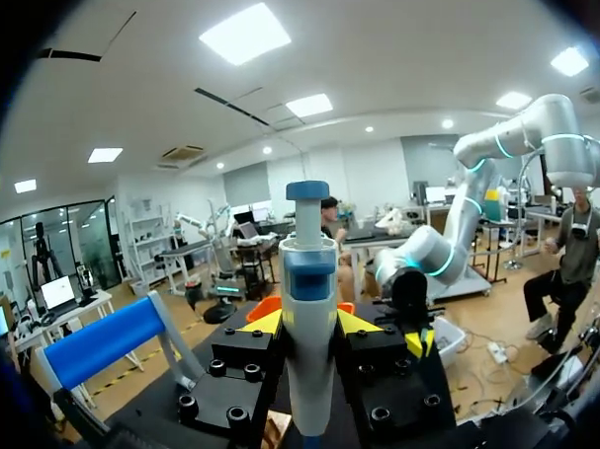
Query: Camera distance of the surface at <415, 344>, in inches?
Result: Around 9.3 inches
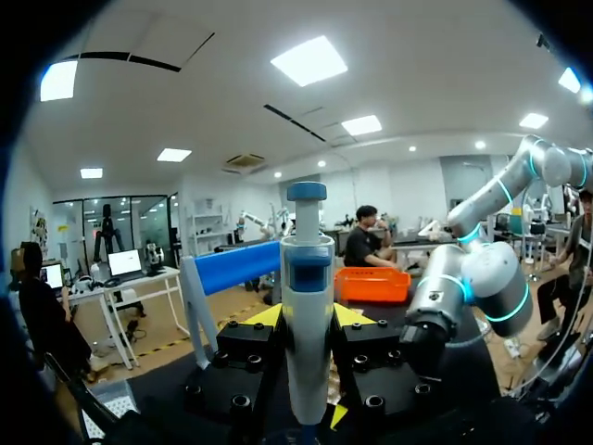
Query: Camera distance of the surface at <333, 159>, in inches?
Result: Around 185.2 inches
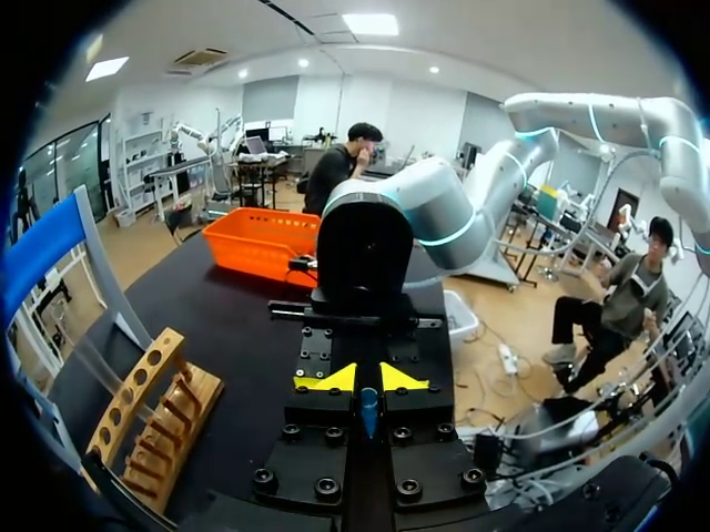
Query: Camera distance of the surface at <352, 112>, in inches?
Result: Around 161.9 inches
